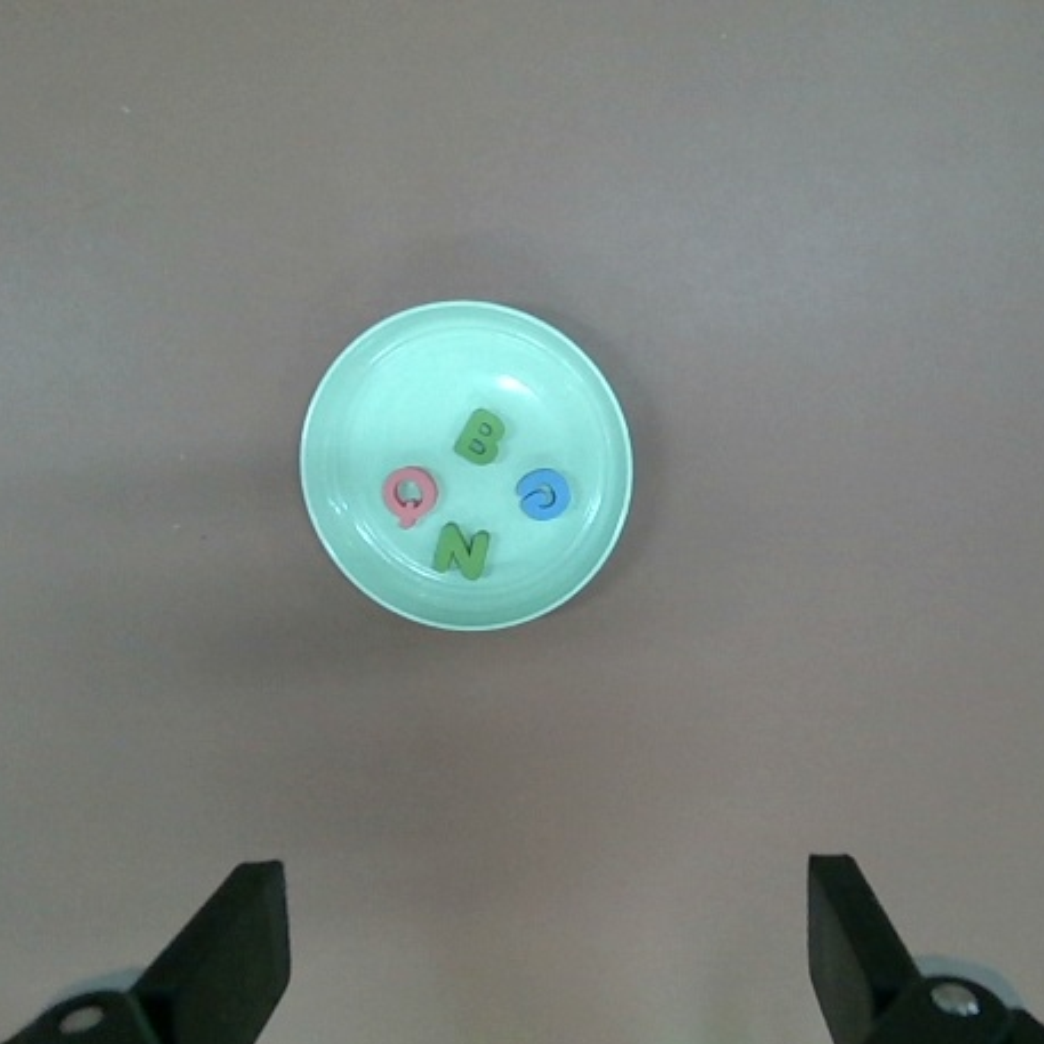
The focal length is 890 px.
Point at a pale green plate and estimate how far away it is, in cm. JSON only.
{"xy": [455, 423], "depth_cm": 54.4}
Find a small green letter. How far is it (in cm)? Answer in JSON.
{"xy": [455, 549], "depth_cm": 55.6}
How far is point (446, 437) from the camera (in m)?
0.545
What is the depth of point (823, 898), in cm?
13.5
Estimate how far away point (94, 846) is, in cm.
61.5
